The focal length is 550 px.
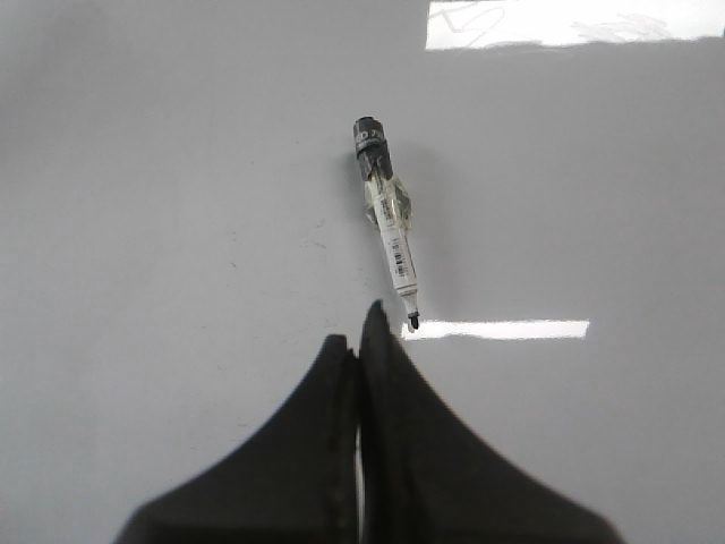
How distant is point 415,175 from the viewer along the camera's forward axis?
1.230ft

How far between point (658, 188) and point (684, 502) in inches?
7.67

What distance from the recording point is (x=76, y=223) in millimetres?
366

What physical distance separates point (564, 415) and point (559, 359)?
0.03 m

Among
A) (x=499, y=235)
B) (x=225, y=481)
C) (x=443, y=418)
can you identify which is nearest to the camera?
(x=225, y=481)

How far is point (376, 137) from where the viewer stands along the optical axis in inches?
13.75

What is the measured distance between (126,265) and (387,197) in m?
0.17

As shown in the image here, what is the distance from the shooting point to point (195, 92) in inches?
15.23

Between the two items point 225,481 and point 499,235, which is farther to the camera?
point 499,235

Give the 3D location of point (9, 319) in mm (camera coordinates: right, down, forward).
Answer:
(-223, 46, 353)

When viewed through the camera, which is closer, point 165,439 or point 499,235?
point 165,439

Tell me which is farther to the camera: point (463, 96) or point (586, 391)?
point (463, 96)

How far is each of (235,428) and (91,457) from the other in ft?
0.28

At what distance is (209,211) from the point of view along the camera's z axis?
14.53 inches

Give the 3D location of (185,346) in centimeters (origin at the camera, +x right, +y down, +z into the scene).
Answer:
(-11.2, 6.2, 35.0)

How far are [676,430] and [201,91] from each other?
1.236 feet

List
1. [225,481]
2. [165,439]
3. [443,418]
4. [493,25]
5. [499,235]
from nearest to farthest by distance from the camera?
[225,481] < [443,418] < [165,439] < [499,235] < [493,25]

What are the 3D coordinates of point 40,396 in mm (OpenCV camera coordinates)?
(-198, 91, 343)

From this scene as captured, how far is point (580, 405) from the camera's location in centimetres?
34.3

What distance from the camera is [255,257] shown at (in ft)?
1.19

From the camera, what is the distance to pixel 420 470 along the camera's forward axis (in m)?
0.07

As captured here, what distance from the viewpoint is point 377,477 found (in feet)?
0.28

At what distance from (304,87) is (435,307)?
0.18 meters
